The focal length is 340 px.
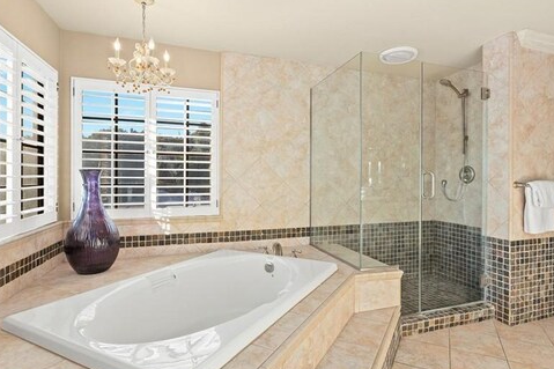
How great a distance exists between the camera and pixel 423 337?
8.00ft

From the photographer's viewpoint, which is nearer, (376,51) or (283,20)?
(283,20)

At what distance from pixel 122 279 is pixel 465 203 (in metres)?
2.88

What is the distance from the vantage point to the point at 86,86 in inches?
108

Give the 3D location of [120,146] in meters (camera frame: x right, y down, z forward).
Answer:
(-1.24, -0.31, 2.81)

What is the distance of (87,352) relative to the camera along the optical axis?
1252 millimetres

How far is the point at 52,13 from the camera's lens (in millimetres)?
2441

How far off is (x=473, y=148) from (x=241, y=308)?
2.40m

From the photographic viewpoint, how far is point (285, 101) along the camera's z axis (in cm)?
324

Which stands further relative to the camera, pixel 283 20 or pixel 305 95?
pixel 305 95

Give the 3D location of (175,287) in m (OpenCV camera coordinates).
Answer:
(-0.67, 0.69, 2.31)

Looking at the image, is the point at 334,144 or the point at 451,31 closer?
the point at 451,31

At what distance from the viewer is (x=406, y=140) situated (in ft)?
9.96

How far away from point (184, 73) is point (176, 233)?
54.1 inches

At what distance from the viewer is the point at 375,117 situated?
2.94 m

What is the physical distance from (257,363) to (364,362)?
0.74 meters

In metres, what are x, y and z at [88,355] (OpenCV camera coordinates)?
(-0.66, 0.60, 1.24)

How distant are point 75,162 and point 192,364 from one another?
7.13 feet

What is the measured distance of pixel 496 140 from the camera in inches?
104

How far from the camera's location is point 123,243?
285cm

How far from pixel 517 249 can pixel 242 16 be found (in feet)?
9.08
